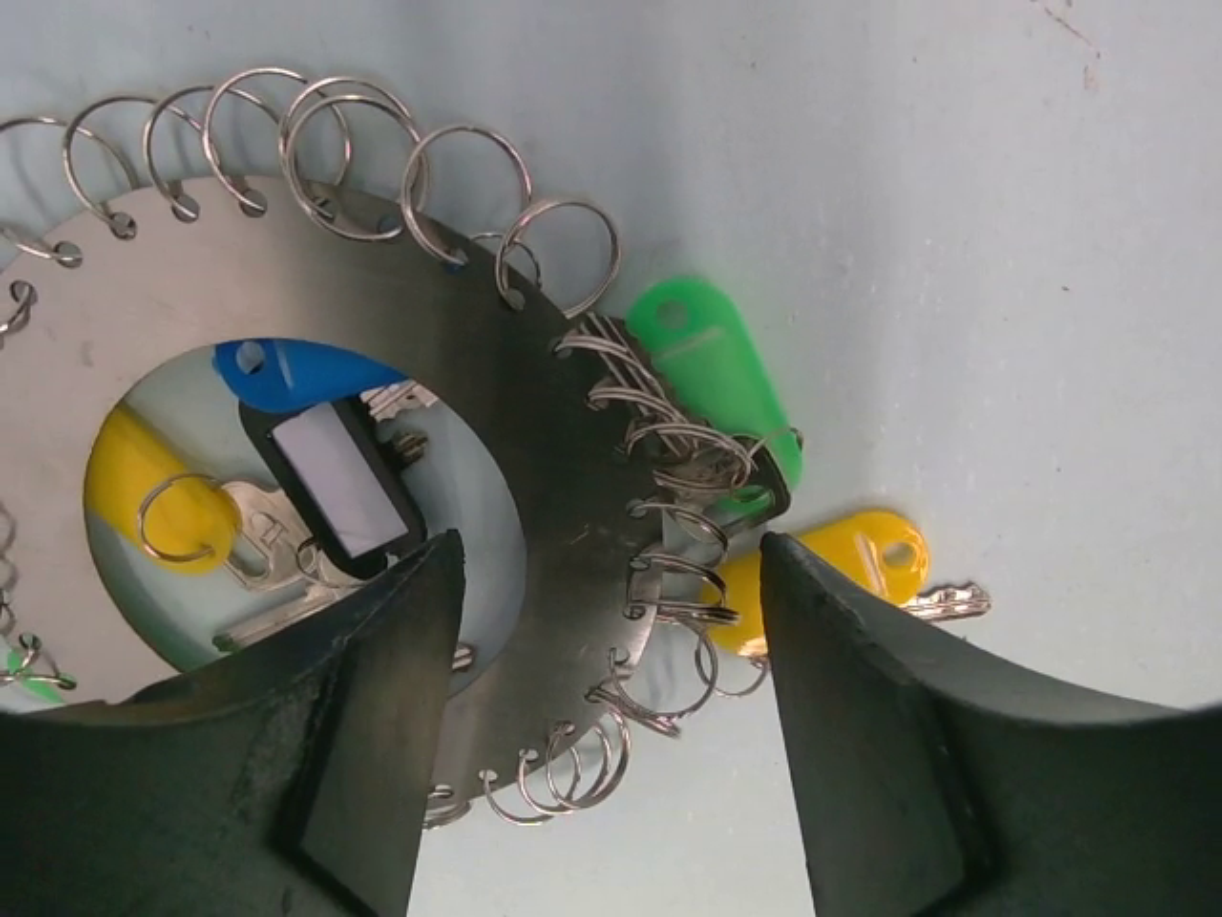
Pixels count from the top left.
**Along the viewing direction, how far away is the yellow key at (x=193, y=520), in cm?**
14.7 cm

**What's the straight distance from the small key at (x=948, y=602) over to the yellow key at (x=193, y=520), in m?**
0.159 m

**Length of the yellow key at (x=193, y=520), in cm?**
3.2 cm

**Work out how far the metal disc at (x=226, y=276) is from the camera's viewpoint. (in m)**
0.130 m

